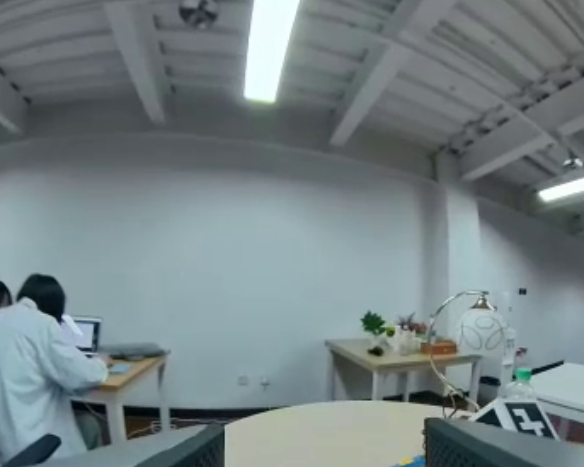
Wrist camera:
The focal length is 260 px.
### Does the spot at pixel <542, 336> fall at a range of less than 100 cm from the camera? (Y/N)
N

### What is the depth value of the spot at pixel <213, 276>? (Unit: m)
around 2.299 m

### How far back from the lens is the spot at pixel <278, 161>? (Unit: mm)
around 2646 mm

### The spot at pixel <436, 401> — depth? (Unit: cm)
around 213.1 cm

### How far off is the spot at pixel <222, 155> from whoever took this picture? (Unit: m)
around 2.550 m

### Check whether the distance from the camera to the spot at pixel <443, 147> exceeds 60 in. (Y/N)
Y

